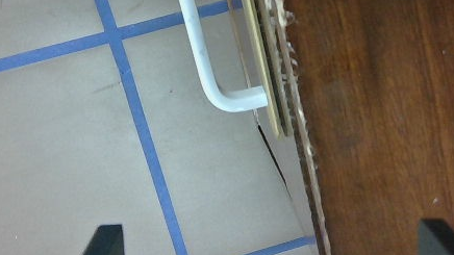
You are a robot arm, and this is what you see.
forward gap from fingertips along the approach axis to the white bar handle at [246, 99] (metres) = 0.09
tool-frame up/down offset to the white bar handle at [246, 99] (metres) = 0.03 up
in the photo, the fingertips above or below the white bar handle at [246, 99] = below
